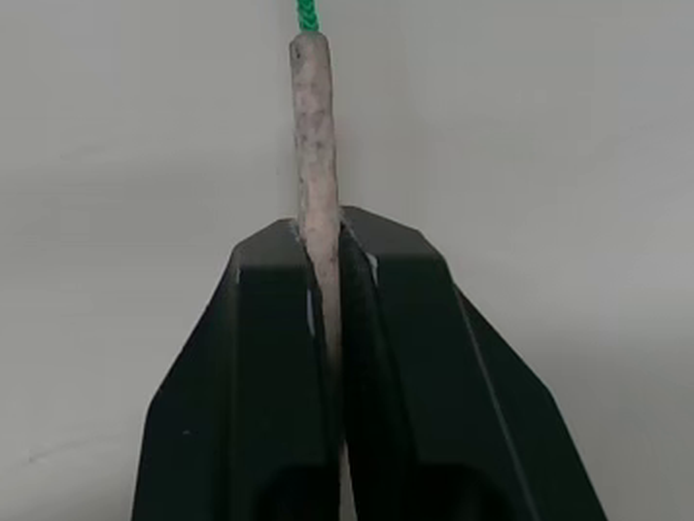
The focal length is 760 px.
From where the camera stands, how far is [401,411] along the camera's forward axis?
6.6cm

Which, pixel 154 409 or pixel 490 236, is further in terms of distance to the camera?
pixel 490 236

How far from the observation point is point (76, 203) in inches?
4.13

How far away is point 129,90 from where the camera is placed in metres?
0.111

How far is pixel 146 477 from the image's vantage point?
62 millimetres

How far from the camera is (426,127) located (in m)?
0.114

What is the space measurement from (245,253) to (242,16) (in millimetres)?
52

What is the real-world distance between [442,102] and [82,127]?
5.4 centimetres

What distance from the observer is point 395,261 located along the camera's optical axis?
7.8 cm

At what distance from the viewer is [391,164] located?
0.112 metres

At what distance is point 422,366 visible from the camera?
2.71 inches

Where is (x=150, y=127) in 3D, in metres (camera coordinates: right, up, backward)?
(-0.029, 0.020, -0.109)

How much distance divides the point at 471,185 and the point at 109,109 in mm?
55

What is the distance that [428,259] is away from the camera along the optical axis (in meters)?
0.078

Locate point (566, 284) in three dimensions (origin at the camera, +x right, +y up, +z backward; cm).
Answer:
(3.0, -0.3, -11.0)

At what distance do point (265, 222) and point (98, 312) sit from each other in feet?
0.085

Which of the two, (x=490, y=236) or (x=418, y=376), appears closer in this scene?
(x=418, y=376)

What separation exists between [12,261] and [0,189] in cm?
1.1

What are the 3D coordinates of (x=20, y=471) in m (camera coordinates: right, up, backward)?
(-0.041, -0.027, -0.094)

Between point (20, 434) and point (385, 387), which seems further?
point (20, 434)
